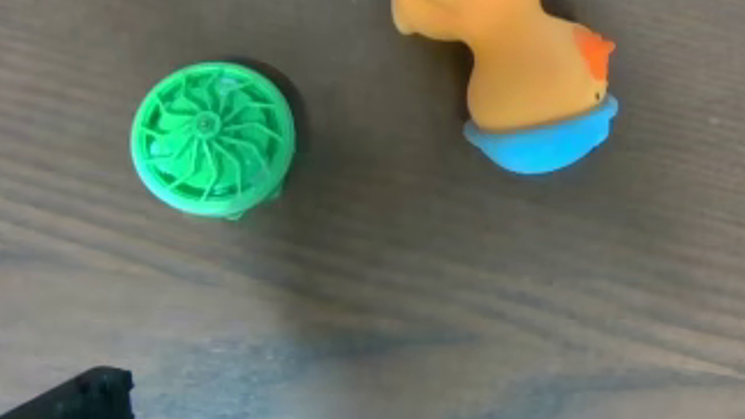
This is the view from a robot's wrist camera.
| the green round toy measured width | 52mm. |
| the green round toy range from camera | 244mm. |
